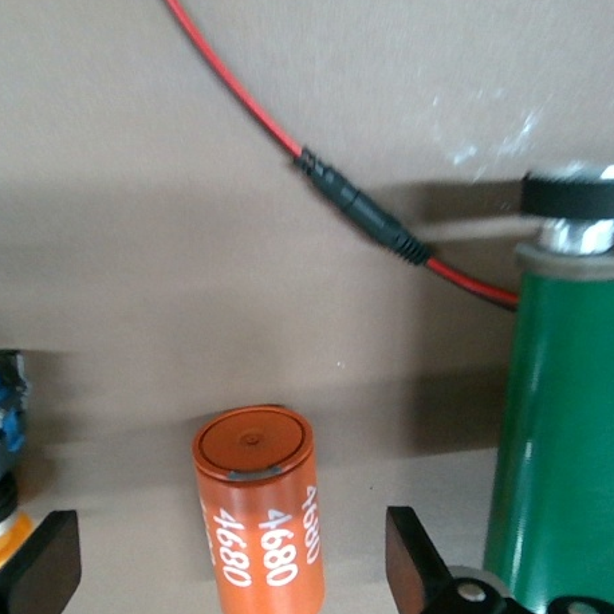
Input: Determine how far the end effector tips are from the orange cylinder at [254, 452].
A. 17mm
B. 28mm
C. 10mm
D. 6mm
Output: B.
